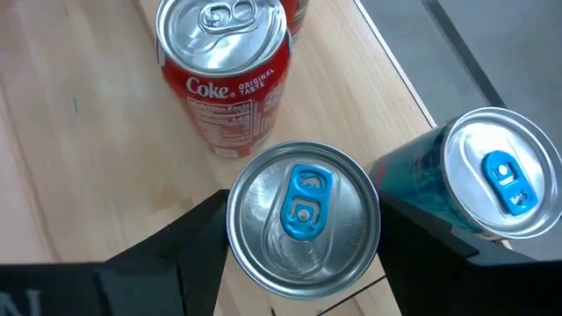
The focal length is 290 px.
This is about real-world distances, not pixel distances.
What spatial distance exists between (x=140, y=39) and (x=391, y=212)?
31.2 cm

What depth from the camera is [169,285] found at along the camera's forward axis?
2.28 inches

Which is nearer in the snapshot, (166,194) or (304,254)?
(304,254)

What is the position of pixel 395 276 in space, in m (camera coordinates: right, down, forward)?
(0.036, 0.038, 0.087)

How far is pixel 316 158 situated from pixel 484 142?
70mm

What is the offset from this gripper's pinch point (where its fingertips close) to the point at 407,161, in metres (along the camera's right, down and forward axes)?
(0.050, -0.015, 0.025)

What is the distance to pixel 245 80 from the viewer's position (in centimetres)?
12.4

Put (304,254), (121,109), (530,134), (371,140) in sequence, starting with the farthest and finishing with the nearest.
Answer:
(121,109) > (371,140) > (530,134) > (304,254)

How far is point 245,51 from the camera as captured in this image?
0.120m

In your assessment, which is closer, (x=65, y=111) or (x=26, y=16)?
(x=65, y=111)

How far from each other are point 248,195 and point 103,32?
0.302 metres

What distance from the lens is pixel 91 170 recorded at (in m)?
0.261

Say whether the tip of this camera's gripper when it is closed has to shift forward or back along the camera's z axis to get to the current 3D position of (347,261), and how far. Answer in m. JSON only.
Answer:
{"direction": "back", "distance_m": 0.018}

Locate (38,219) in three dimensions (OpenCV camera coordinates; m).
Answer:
(-0.210, 0.056, 0.245)

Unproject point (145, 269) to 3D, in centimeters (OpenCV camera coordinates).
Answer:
(-2.6, 2.2, 5.5)

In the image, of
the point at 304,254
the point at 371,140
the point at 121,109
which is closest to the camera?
the point at 304,254

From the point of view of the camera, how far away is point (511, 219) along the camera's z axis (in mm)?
105

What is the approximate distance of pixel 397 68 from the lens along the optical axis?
28.2 centimetres

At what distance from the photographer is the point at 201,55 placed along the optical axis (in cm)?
11.8

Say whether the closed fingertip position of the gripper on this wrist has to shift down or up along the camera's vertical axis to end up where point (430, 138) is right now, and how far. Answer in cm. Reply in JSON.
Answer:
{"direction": "up", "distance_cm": 2.6}

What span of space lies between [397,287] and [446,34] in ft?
5.544

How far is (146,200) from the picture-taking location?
0.852 ft

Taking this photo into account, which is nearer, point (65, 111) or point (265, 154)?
point (265, 154)

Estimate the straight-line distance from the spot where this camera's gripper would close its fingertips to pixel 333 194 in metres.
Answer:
0.016

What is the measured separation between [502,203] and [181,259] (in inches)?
4.53

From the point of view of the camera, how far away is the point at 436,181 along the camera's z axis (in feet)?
0.368

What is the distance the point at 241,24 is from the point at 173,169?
18.5 centimetres
